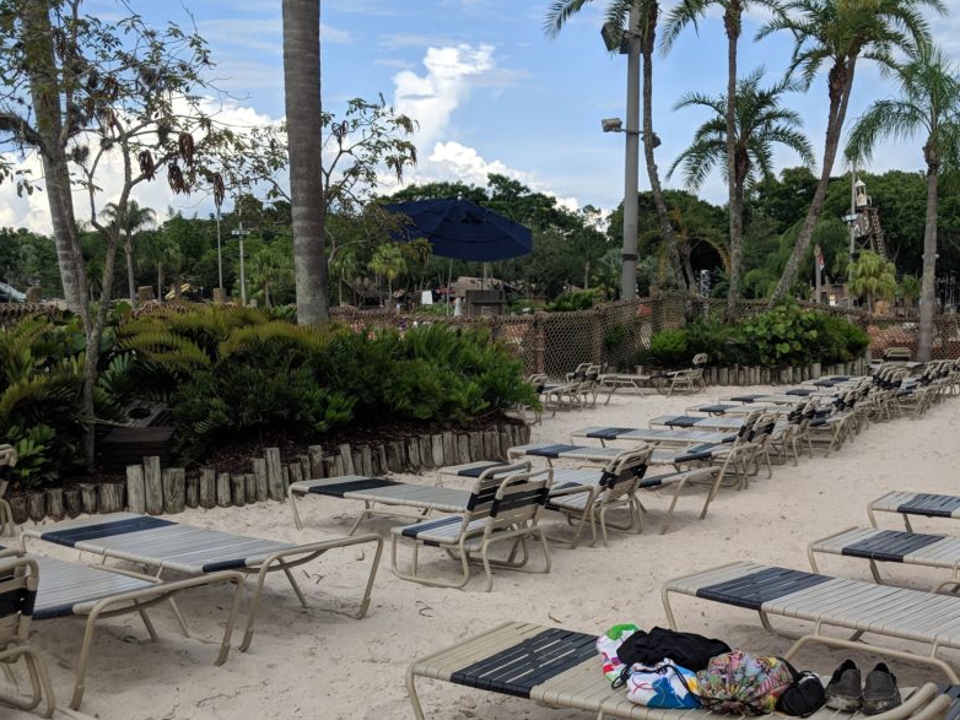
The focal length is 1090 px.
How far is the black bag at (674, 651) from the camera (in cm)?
380.5
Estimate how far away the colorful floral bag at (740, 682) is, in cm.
357.4
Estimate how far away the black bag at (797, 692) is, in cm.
357.0
